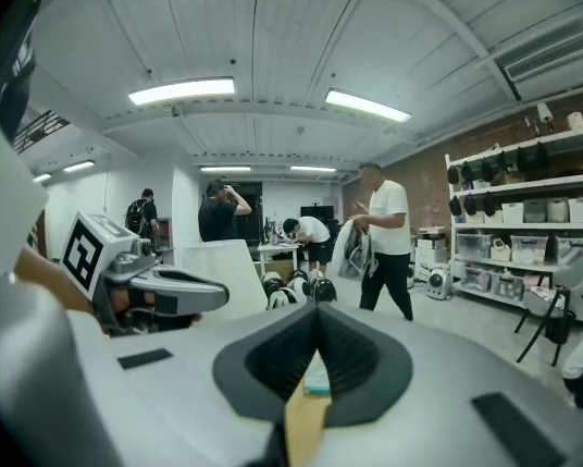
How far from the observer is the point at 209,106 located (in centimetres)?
194.0

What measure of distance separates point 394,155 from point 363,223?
137.07 inches

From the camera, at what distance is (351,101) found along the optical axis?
1.496 m

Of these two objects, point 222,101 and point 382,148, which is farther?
point 382,148

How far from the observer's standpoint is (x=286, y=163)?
13.703 feet

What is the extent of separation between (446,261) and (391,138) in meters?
2.819

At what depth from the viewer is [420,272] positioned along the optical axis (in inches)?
90.40

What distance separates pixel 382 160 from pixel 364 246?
387.6 centimetres

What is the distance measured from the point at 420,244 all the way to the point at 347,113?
261.8cm

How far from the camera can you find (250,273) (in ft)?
1.286

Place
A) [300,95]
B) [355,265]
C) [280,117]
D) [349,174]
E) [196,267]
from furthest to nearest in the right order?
[349,174] > [280,117] > [300,95] > [355,265] > [196,267]

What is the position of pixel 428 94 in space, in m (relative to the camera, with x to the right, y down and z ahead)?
(1.891, -2.009, 1.366)

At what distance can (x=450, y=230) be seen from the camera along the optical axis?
2099mm

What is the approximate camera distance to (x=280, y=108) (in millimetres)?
2100

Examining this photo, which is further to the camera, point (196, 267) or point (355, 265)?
point (355, 265)

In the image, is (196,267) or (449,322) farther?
(449,322)

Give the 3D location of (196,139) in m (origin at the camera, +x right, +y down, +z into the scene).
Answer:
(-2.060, -1.900, 2.970)

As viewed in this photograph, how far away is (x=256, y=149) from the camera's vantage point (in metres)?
3.731

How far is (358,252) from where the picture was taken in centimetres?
107.2

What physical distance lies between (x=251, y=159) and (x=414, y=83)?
3.816 m

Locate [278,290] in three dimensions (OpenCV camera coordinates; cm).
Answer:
(-15.0, 64.3, 184.1)

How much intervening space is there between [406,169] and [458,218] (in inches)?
77.70

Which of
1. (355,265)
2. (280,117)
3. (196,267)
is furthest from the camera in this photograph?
(280,117)
